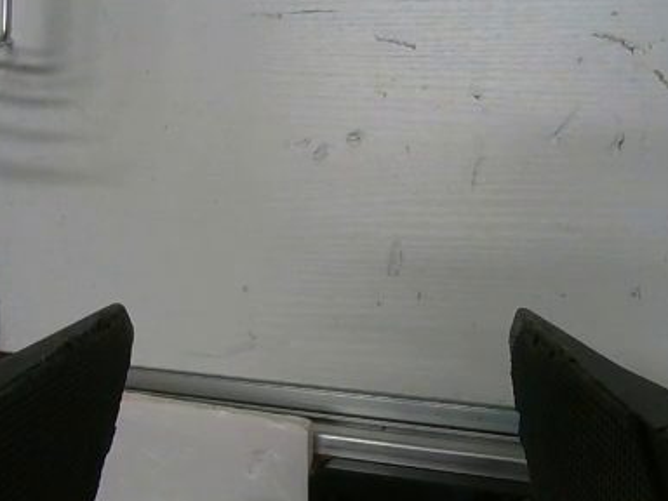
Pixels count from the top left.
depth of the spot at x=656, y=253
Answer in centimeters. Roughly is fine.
25 cm or so.
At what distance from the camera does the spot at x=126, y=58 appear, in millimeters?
Looks like 292 mm.
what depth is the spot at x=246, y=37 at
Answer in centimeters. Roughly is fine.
Looks like 28 cm.
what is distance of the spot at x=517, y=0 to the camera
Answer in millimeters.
About 245 mm from the camera.
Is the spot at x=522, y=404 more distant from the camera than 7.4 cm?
Yes.
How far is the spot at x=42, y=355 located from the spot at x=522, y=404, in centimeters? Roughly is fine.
About 9 cm, straight-line.
